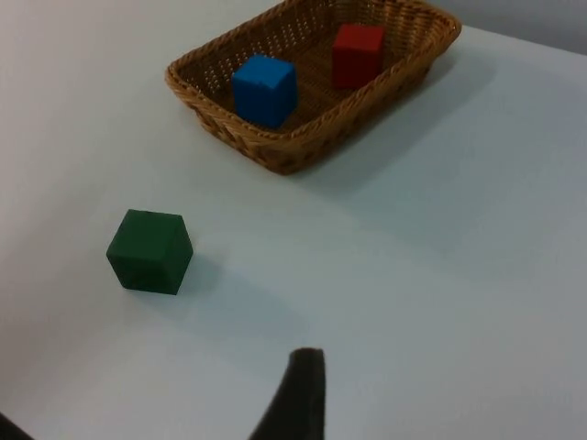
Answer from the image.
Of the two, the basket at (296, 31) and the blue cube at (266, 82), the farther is the basket.
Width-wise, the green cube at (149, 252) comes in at 7.1 cm.
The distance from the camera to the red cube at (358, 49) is 59.3 cm.
